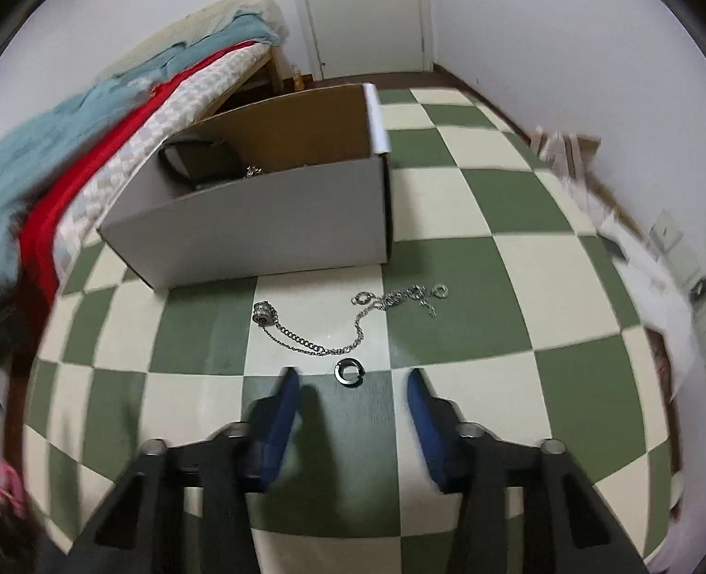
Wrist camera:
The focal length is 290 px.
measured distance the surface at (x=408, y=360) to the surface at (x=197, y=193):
5.0 inches
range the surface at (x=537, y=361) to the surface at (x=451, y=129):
9.4 inches
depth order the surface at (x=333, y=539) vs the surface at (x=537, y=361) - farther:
the surface at (x=537, y=361)
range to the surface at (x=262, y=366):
5.4 inches
